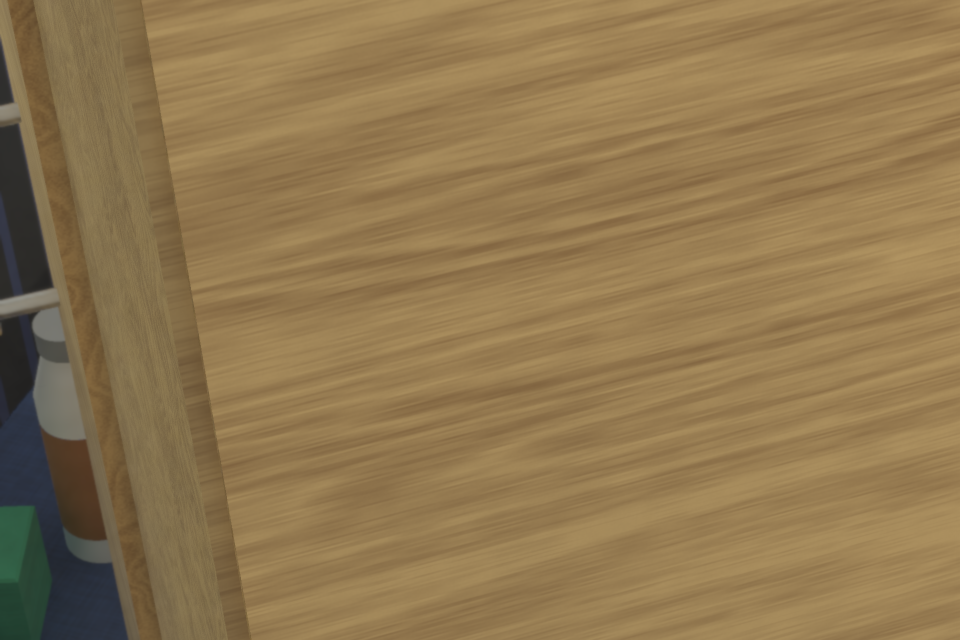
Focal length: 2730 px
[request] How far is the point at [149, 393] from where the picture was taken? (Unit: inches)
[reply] 31.7
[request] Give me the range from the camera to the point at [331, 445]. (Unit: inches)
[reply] 27.9
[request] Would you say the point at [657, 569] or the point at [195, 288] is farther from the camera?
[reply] point at [657, 569]
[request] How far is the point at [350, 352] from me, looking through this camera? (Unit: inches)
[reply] 27.2
